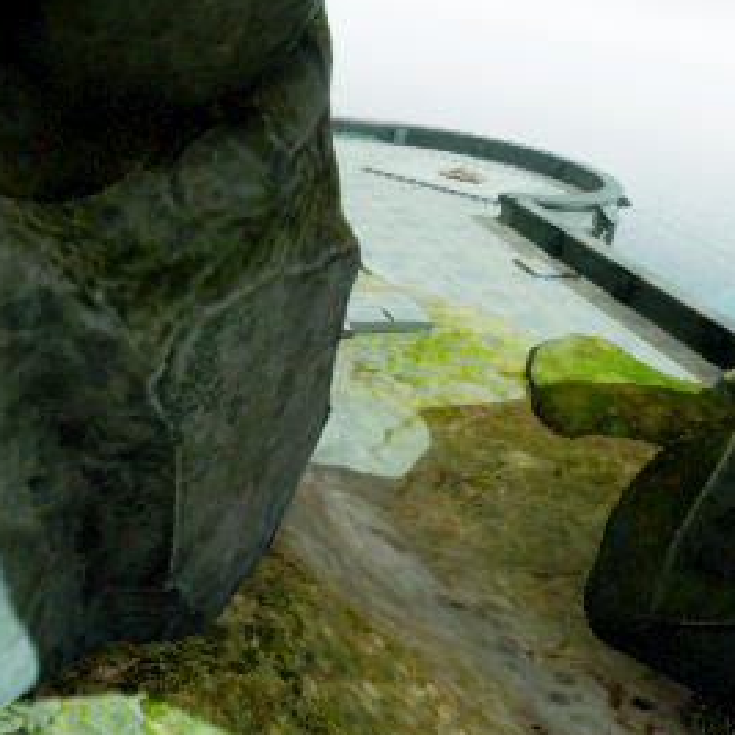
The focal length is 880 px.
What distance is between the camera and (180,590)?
4.42m

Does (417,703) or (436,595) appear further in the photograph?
(436,595)

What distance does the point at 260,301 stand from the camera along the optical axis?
3963 millimetres

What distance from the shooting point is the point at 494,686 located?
6835 millimetres

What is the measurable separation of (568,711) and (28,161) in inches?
237

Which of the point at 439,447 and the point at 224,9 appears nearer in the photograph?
the point at 224,9

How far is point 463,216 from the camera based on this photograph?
27.9m

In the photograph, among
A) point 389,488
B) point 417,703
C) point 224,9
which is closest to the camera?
point 224,9

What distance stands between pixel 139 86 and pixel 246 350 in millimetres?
1171

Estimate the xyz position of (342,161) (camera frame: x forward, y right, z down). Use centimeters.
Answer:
(3322, -75, -770)

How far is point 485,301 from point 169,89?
17105 millimetres

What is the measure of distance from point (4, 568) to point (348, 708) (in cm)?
239

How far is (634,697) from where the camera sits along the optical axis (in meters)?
7.76

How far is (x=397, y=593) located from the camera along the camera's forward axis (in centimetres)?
771

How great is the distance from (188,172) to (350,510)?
5650 mm

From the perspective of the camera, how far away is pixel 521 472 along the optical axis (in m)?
11.8

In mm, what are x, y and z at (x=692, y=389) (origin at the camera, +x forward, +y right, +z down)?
(15208, 5854, 396)

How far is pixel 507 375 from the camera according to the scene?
48.8ft

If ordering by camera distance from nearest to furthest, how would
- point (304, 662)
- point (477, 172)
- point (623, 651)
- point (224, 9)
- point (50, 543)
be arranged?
point (224, 9) < point (50, 543) < point (304, 662) < point (623, 651) < point (477, 172)

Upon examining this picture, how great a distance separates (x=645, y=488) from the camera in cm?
925

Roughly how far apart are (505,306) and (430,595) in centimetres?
1274

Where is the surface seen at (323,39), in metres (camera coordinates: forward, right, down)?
(4.54, -0.20, -1.66)

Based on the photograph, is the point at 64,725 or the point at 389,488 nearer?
the point at 64,725
